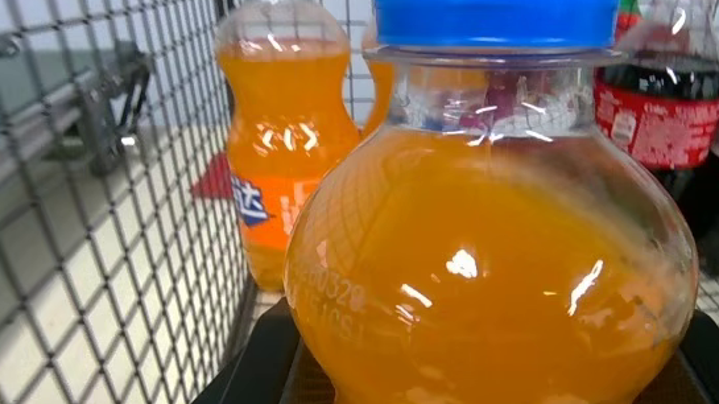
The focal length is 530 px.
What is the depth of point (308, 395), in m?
0.072
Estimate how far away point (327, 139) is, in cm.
24.3
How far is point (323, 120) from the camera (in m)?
0.242
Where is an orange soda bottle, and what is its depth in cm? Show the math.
Position in the image: (281, 48)
Endpoints: (234, 115), (343, 104)
Size in the image = √((343 - 234)² + (115 - 104)²) = 110 px
True size ≈ 5.0 cm
Distance from the camera = focal length · true size / size in the image = 530 · 5.0 / 110 = 24.1 cm
